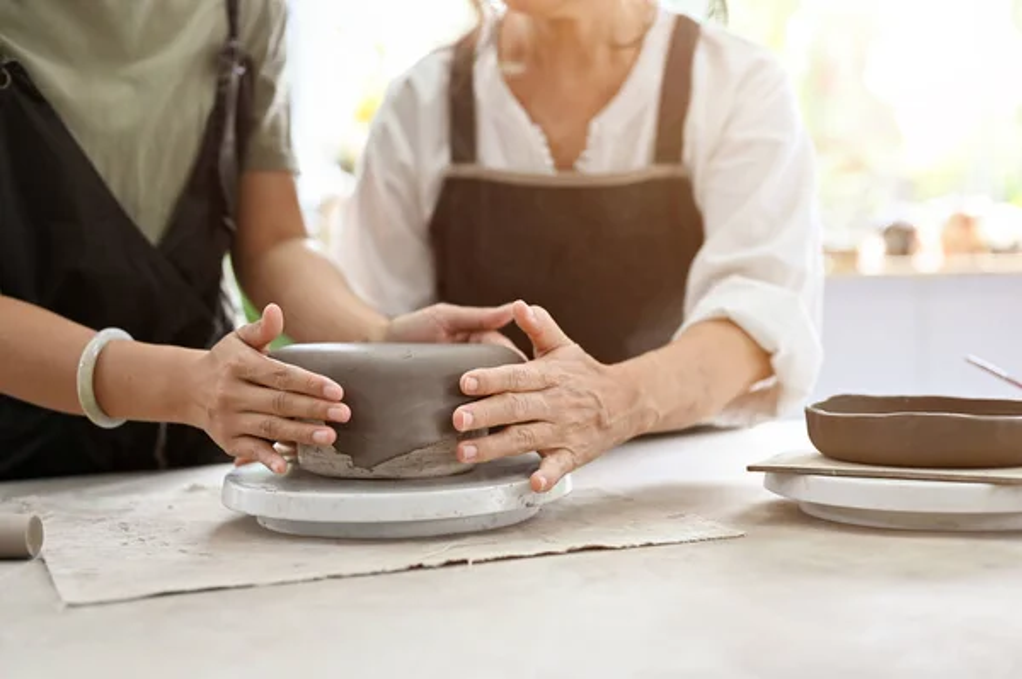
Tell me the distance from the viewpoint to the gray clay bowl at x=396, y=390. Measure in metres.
1.242
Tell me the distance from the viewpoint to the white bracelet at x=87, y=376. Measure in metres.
1.382
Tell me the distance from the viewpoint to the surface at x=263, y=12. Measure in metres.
1.702
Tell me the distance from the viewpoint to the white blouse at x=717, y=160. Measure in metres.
1.698
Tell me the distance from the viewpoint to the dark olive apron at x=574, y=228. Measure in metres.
1.792
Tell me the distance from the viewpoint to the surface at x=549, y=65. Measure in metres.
1.801
